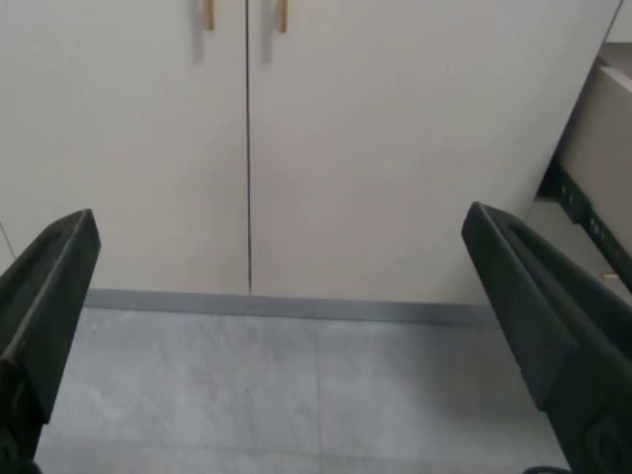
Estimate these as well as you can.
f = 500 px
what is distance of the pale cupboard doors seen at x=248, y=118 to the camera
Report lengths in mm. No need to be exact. 667 mm
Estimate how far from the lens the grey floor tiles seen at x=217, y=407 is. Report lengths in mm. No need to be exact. 842 mm
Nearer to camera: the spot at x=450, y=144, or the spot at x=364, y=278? the spot at x=450, y=144
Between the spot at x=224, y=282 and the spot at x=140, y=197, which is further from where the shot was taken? the spot at x=224, y=282
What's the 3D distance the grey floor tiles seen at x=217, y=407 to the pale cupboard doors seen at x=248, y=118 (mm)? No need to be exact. 498 mm
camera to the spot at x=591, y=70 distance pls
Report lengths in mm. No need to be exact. 675 mm
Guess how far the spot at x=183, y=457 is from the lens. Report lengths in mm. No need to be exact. 768 mm
